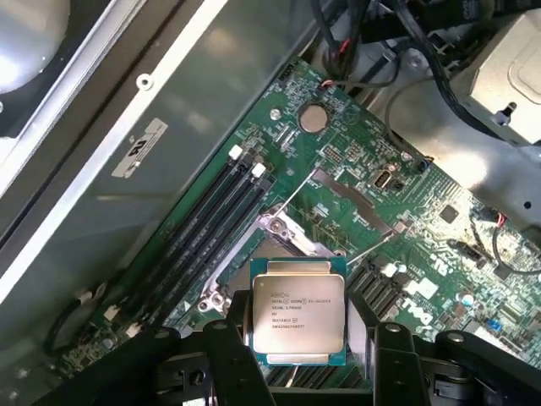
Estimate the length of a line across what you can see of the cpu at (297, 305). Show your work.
True size ≈ 4.5 cm
Edges: (297, 364), (298, 258)
Size in the image = √((298 - 297)² + (364 - 258)²) = 106 px
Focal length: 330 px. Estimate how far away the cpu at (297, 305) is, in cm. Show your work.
Depth = focal length · true size / size in the image = 330 · 4.5 / 106 = 14.0 cm
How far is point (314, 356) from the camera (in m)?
0.140
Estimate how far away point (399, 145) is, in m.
0.233
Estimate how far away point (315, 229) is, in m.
0.247
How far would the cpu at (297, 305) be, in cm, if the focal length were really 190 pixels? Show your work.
Depth = focal length · true size / size in the image = 190 · 4.5 / 106 = 8.1 cm
